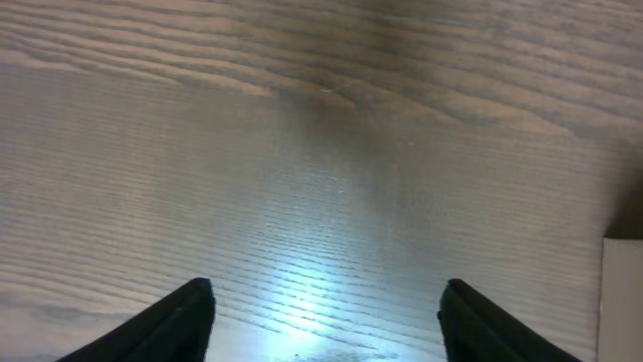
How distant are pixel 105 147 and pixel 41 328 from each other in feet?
0.522

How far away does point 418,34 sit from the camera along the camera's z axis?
24.3cm

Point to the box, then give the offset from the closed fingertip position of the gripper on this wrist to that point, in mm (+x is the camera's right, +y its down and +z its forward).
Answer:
(622,301), offset (205, 48, 126)

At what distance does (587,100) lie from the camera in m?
0.237

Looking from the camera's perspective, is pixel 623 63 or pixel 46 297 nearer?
pixel 623 63

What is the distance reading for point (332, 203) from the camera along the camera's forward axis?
0.250m

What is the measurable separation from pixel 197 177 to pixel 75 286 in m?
0.136

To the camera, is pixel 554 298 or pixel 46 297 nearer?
pixel 554 298

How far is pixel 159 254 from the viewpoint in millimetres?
259

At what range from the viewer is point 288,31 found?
248 millimetres

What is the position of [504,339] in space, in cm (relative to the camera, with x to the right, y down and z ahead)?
(3.6, 3.1, 6.4)

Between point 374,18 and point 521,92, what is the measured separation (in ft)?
0.402

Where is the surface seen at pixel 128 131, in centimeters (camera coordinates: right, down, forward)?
(-15.6, -4.0, 25.8)

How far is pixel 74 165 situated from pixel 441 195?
291 millimetres

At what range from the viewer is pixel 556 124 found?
0.239 m

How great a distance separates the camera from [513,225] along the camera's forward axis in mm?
243

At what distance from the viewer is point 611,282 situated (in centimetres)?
23.0
